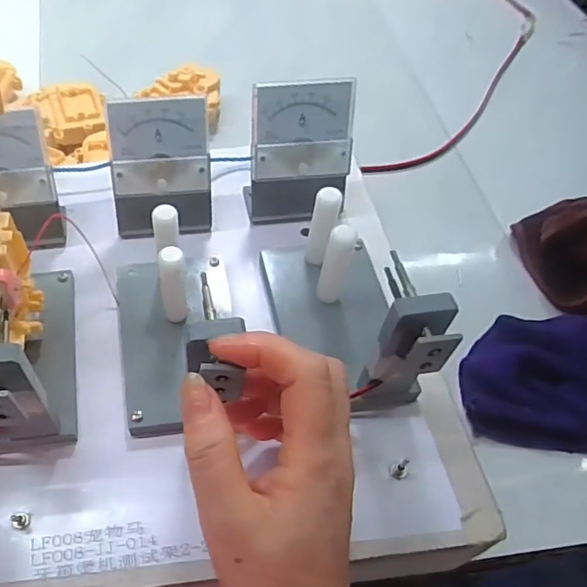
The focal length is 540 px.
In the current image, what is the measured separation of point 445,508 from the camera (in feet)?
0.926

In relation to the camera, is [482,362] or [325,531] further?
[482,362]

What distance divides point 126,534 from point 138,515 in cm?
1.2

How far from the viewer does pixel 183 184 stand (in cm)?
36.6

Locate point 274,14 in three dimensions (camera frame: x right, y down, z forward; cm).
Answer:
(-3.7, -31.0, 71.8)

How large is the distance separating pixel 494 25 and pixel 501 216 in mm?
298

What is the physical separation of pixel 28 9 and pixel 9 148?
461 mm

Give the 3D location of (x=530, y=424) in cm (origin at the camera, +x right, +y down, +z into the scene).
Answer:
(16.0, 9.8, 39.9)

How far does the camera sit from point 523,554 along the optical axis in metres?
0.349

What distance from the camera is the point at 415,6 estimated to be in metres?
0.749

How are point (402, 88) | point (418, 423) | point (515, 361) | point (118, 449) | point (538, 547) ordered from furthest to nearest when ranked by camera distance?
point (402, 88) > point (515, 361) > point (538, 547) > point (418, 423) > point (118, 449)

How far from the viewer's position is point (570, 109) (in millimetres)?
681

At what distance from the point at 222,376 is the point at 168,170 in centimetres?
18.2

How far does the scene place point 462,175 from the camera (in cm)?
57.3

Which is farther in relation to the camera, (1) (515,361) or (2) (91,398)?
(1) (515,361)

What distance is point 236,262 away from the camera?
37.9 centimetres

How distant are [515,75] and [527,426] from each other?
0.463 meters

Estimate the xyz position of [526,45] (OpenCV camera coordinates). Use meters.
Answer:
(0.253, -0.266, 0.757)

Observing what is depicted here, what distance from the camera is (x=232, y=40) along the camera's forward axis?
0.678 meters

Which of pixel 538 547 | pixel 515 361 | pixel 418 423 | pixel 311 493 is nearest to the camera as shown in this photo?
pixel 311 493

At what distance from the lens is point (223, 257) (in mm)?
381

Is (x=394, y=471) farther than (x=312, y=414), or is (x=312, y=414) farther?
(x=394, y=471)

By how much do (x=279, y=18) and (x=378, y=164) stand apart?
25.1 centimetres
